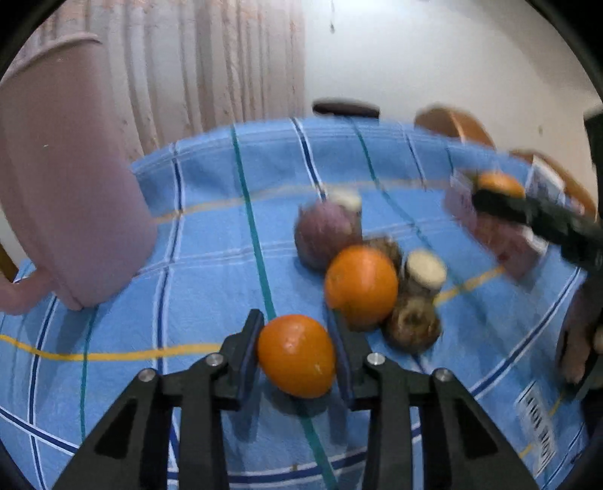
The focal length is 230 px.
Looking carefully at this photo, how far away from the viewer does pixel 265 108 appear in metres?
1.48

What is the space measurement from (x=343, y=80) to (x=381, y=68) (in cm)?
43.6

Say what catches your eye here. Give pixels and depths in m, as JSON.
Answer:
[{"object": "purple round fruit", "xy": [324, 234], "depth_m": 0.144}, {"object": "blue checked cloth", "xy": [211, 264], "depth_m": 0.173}, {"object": "brown fruit", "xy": [413, 328], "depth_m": 0.117}, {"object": "small orange", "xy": [296, 356], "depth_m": 0.085}]

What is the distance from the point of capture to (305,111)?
2.13 meters

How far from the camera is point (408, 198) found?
9.72 inches

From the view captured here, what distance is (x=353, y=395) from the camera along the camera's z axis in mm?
65

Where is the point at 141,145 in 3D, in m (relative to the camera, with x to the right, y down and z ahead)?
(-0.605, -0.443, 0.679)

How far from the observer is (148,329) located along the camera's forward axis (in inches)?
5.09

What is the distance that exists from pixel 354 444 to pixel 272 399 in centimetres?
5.1

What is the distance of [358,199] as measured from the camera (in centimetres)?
19.2

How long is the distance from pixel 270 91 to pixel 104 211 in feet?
6.14

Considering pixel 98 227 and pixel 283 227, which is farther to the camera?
pixel 283 227

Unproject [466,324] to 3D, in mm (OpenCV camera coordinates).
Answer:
(130, 51, 134)

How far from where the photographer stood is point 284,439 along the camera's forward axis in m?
0.09

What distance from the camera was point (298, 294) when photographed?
0.509ft

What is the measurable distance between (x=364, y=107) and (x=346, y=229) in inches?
81.51

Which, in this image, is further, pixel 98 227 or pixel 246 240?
pixel 246 240
